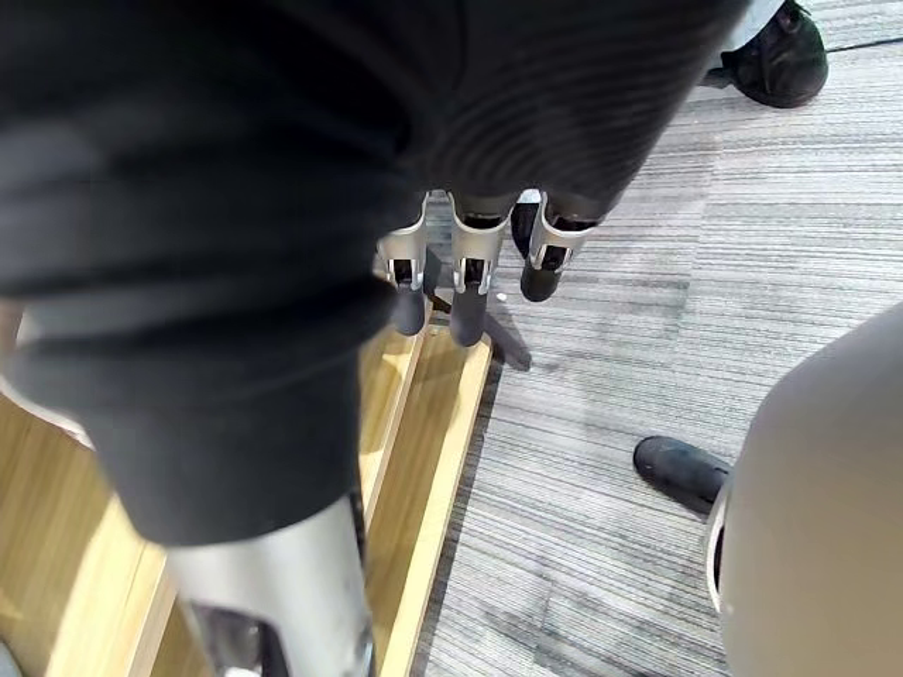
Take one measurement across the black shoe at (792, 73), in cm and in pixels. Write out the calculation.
Actual size ≈ 10.8 cm
Edge pixels: (758, 33), (812, 97)
Size in the image = √((812 − 758)² + (97 − 33)²) = 84 px
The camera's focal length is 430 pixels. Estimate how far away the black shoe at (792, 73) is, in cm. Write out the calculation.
Depth = focal length × actual size / size in the image = 430 × 10.8 / 84 = 55.3 cm
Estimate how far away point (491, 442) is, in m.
0.631
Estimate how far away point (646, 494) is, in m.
0.526
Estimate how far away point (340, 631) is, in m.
0.063
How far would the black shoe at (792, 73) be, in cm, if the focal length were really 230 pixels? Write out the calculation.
Depth = focal length × actual size / size in the image = 230 × 10.8 / 84 = 29.6 cm
